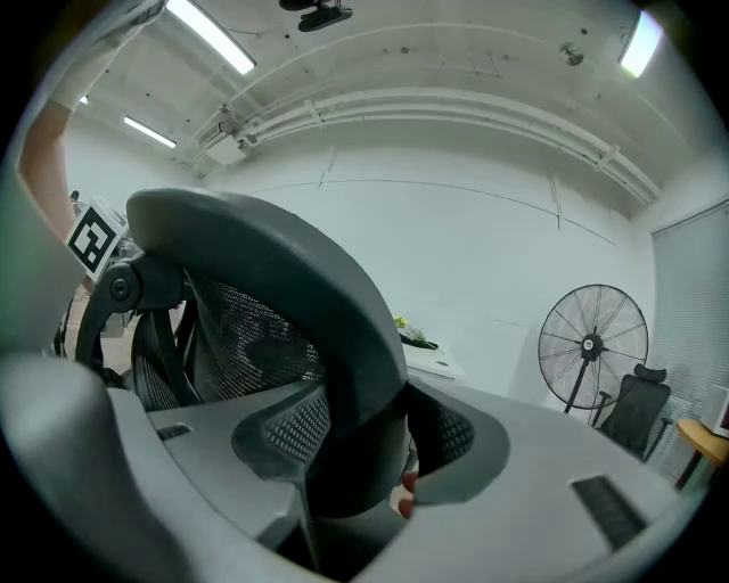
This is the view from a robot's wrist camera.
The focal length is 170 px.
Prompt: How far is point (476, 252) from me, looking through this camera? Report lengths in meters. No need to be exact.
Response: Maybe 1.3 m.

Prompt: Please give distance of point (428, 238) from point (507, 362). Report lengths in meters. No need to be exact.
Response: ~1.3 m

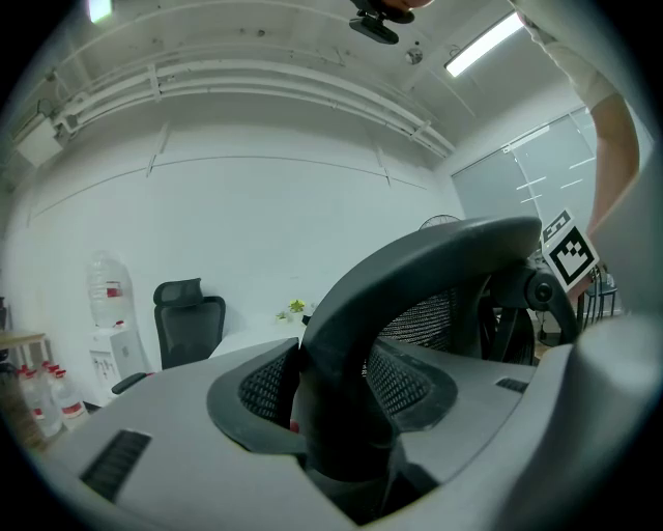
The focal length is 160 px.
Prompt: How far is point (283, 266) from me, looking through this camera? Report lengths in meters. No need to be exact.
Response: Maybe 1.2 m.

Prompt: Please give distance of point (451, 190) from point (286, 164). Report lengths in meters. No need to be exact.
Response: ~2.8 m

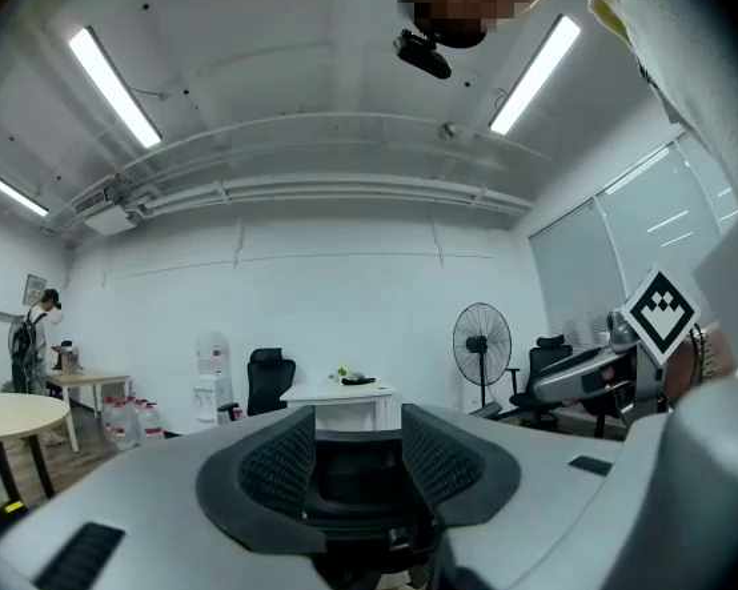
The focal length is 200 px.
Prompt: How far is point (203, 260) from me, looking through this camera? Report lengths in meters. No need to be exact.
Response: Maybe 2.2 m.

Prompt: Please give distance of point (348, 204) from point (244, 345). Report lengths in meters. No need to be exact.
Response: ~2.2 m

